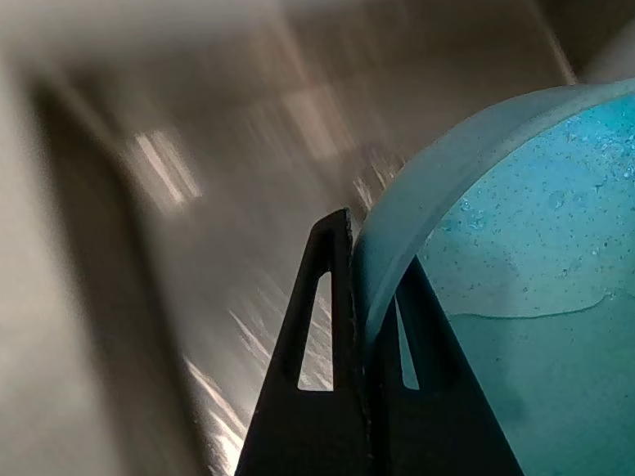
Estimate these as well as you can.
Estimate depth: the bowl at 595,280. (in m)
around 0.147 m
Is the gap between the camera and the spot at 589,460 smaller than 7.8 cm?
no
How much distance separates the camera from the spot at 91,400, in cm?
around 27.0 cm
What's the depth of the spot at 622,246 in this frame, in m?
around 0.144 m
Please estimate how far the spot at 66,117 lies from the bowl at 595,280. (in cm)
around 30.5 cm
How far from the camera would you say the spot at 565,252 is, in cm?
around 14.5 cm
